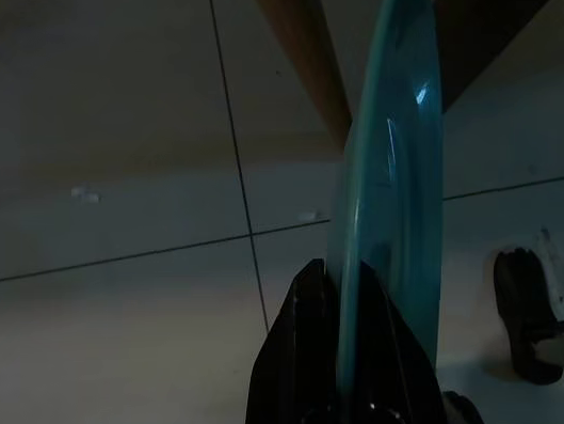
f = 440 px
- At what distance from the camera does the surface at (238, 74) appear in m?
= 0.681
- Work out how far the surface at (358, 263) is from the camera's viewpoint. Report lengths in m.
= 0.085
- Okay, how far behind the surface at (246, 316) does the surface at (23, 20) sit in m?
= 0.215
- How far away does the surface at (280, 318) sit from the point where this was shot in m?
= 0.083
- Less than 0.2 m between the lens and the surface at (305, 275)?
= yes
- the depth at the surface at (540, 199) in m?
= 0.616
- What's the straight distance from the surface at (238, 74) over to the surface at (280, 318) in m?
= 0.647
